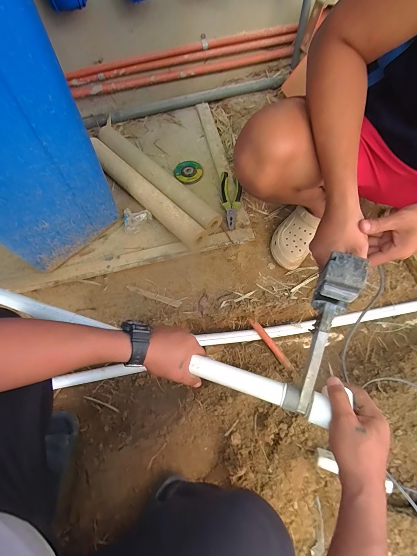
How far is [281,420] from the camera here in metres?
0.650

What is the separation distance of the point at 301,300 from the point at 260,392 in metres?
0.433

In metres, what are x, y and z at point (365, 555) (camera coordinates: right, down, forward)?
(0.155, 0.273, 0.267)

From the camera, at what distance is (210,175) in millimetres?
845

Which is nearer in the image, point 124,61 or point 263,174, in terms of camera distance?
point 263,174

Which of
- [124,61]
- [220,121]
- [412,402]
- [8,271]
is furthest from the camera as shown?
[220,121]

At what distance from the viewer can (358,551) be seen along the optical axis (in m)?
0.270

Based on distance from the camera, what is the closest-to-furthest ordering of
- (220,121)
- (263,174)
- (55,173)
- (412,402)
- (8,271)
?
(263,174) → (55,173) → (412,402) → (8,271) → (220,121)

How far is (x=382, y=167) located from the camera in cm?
57.8

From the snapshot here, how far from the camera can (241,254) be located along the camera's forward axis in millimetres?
787

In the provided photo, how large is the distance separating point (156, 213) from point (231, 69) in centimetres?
64.9

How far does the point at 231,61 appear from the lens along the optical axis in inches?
36.63

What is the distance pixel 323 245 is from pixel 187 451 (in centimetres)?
53.4

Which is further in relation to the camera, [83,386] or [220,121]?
[220,121]

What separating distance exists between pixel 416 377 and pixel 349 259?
1.667 feet

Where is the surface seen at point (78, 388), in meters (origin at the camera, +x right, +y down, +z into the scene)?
(-0.358, 0.305, 0.749)

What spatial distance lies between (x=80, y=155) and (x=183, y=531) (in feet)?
2.019

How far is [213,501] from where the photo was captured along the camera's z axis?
28.2 cm

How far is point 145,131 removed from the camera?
3.056 feet

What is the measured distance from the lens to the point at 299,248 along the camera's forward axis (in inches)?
30.33

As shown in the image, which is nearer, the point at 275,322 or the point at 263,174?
the point at 263,174

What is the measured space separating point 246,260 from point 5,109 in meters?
0.603

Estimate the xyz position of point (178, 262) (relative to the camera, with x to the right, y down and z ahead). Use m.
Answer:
(-0.084, -0.044, 0.762)
